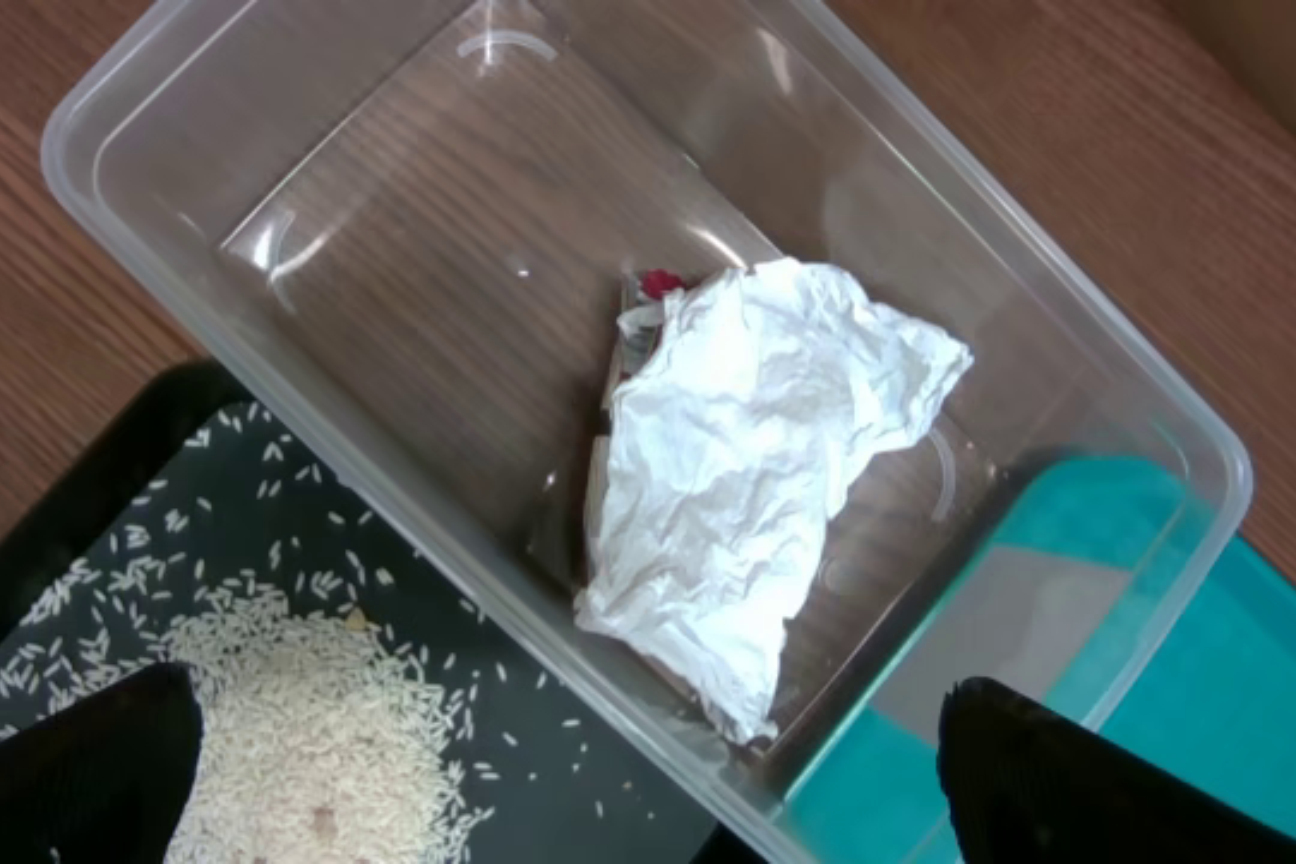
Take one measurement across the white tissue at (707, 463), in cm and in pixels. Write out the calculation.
Real span ~ 8.0 cm
Edges: (610, 412), (827, 526)
Apparent span = sqrt((827 - 610)**2 + (526 - 412)**2) = 245 px
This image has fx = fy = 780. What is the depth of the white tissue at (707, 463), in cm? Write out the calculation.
Depth = focal length * real span / apparent span = 780 * 8.0 / 245 = 25.5 cm
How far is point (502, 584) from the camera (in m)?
0.210
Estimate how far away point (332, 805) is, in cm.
27.7
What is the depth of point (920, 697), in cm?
27.4
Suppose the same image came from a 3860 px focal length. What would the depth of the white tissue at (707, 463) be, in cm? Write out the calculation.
Depth = focal length * real span / apparent span = 3860 * 8.0 / 245 = 126.0 cm
